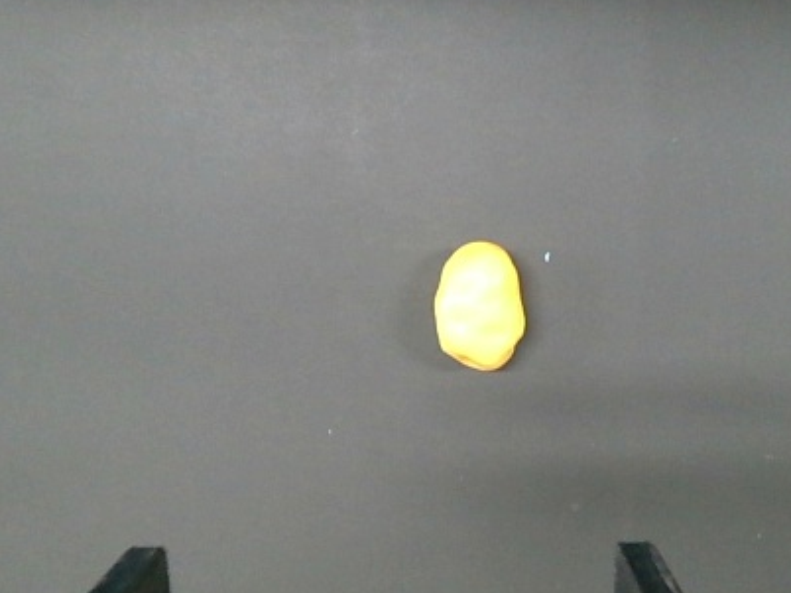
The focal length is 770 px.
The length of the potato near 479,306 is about 9 centimetres.
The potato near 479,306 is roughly 7 centimetres across.
